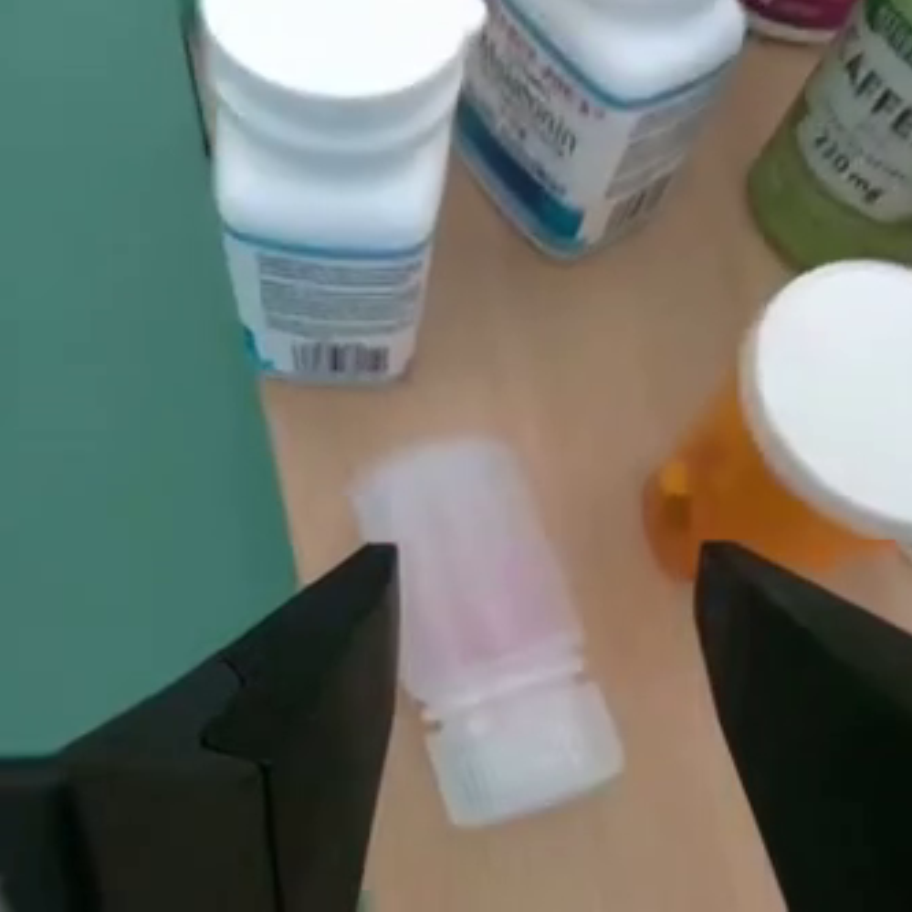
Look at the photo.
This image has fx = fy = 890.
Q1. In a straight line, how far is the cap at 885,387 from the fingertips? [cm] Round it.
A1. 6

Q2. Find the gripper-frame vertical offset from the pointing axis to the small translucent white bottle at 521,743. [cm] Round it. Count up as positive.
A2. -6

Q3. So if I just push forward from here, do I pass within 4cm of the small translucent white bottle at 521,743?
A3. No.

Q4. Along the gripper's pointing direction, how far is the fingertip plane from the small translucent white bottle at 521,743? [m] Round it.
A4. 0.04

